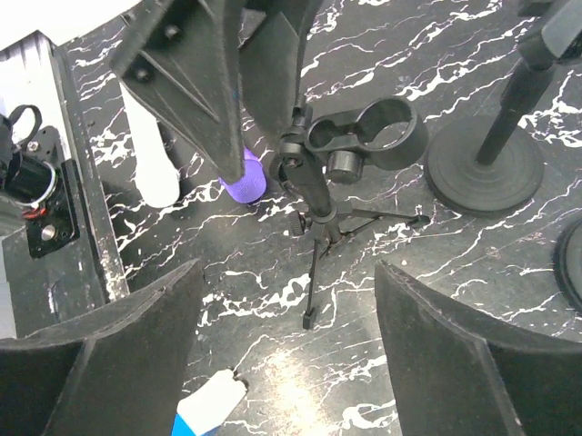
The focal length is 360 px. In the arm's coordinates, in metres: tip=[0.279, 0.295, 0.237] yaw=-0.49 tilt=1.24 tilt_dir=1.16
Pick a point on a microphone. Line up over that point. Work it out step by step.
Microphone: at (245, 191)
Where the gripper would land: (339, 320)
Error right in the picture ≈ -0.088 m
Error up in the picture ≈ 0.132 m
Picture right, in the arm's axes = (cos(yaw), sin(yaw)) = (cos(-0.49), sin(-0.49)) = (0.882, -0.471)
Picture up, in the arm's axes = (-sin(yaw), cos(yaw)) = (0.471, 0.882)
Move = error right × picture right + error up × picture up = -0.088 × (0.882, -0.471) + 0.132 × (0.471, 0.882) = (-0.015, 0.158) m
Goal = tip + move = (0.279, 0.295) + (-0.015, 0.158) = (0.264, 0.453) m
Distance to move = √((-0.015)² + 0.158²) = 0.159 m
Already lined up (within 0.02 m)? 0.159 ≥ 0.02, so no
